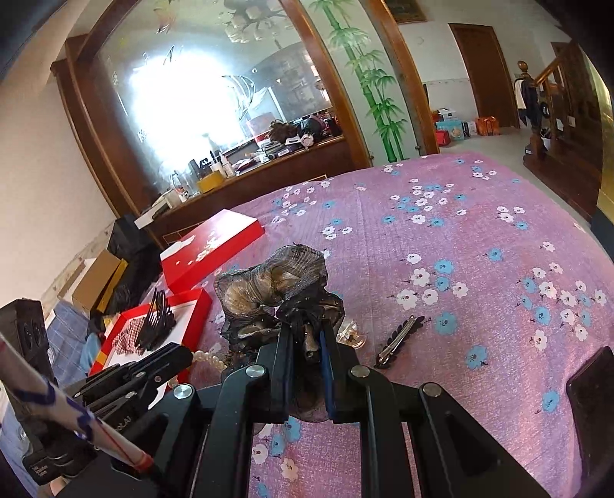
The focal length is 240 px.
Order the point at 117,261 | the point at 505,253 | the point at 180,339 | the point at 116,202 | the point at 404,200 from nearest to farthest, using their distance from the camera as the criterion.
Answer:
the point at 505,253
the point at 180,339
the point at 404,200
the point at 117,261
the point at 116,202

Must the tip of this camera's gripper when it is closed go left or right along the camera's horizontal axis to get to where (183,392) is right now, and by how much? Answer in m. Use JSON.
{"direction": "left", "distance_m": 0.040}

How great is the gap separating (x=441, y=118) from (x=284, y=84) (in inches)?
137.29

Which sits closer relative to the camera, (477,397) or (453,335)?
(477,397)

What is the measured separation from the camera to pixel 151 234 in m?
1.20

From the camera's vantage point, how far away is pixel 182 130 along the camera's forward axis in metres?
0.92

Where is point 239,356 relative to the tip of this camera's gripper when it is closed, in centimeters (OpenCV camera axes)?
(-4.0, 2.0, 0.3)

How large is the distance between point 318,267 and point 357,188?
427 millimetres

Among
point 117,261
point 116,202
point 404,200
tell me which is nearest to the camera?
point 404,200

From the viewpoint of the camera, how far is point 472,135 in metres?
2.62

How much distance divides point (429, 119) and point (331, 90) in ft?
1.05

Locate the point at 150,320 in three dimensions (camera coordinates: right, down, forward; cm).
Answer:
(-25.3, 9.2, 32.3)

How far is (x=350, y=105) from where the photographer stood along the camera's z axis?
2.024ft

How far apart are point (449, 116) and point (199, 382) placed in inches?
168.62

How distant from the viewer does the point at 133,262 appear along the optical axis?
3.454 feet

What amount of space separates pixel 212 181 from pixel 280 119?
1.185 ft

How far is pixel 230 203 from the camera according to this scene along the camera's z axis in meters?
0.87

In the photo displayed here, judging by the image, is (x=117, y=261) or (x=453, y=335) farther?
(x=117, y=261)

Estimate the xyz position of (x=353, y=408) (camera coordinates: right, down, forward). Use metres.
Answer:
(0.016, 0.045, 0.062)

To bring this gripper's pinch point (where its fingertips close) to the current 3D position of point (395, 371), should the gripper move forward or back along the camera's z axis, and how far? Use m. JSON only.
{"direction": "forward", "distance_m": 0.047}

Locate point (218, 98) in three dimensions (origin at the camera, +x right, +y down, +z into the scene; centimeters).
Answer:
(-36.7, -71.9, 78.2)

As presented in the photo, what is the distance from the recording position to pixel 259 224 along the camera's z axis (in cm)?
49.4

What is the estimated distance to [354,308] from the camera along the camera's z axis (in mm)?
251

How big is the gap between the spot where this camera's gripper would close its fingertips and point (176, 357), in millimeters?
109

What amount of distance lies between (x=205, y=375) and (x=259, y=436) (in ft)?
0.38

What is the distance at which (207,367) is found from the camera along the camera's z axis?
0.26 m

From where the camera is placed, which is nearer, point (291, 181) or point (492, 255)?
point (492, 255)
